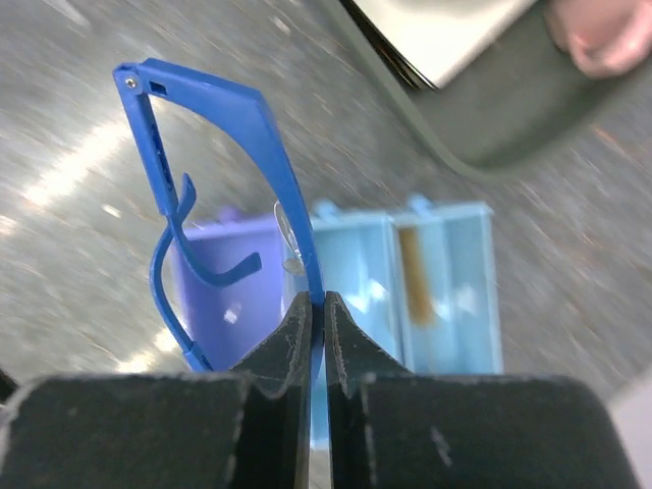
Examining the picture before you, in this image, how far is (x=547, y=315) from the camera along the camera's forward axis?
15.63 inches

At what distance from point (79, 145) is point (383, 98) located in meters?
0.249

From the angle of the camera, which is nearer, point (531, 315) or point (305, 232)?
point (305, 232)

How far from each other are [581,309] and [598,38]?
0.251m

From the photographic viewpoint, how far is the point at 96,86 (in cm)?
30.5

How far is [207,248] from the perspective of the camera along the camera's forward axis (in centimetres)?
32.8

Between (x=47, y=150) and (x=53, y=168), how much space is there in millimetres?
14

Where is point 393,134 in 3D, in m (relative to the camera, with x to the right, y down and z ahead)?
(0.061, -0.096, 0.348)

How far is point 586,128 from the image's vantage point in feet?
1.010

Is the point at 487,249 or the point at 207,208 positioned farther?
the point at 207,208

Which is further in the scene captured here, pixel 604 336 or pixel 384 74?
pixel 604 336

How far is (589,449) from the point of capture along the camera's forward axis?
0.099 feet

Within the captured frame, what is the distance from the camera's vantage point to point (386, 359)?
0.275ft

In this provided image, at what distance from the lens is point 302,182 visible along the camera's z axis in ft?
1.117

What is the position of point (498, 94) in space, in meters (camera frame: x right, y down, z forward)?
(0.156, -0.135, 0.354)

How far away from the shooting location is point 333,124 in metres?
0.338

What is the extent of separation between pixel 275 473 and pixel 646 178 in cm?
48.7
